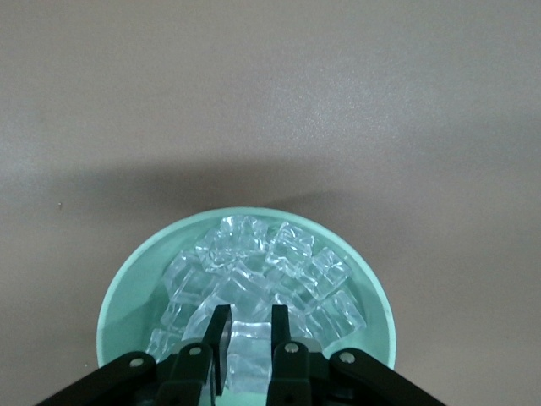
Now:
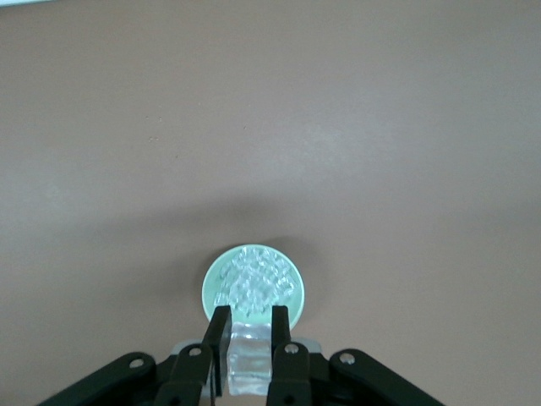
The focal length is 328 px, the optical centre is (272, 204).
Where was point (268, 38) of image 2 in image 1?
out of view
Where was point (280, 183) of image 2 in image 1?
[329, 53]
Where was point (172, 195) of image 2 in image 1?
[49, 73]
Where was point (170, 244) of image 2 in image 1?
[47, 200]
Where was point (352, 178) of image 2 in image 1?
[520, 49]
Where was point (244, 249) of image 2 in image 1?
[228, 219]
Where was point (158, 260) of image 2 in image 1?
[20, 235]
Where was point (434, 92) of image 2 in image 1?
out of view
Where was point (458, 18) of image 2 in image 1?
out of view
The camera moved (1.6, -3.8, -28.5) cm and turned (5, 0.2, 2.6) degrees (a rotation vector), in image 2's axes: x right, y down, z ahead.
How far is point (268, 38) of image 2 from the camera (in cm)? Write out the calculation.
Same point in image 1: out of view, so can't triangulate
Estimated depth ≈ 45.3 cm
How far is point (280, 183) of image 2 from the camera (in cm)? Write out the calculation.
Same point in image 1: (329, 53)
Lens distortion: small
With the camera's turn undone = (329, 53) rotated by (-5, -0.2, -2.6) degrees = (320, 84)
Shift in y = 84 - 183 = -99 px
Pixels from centre = 84 - 204 = -120 px
Depth = (focal length × move down - pixels from centre × move ahead) / shift = (328 × (-3.8) - (-120) × (-28.5)) / (-99) = (-1246.4 - 3420) / (-99) = -4666.4 / (-99) = 47.1 cm
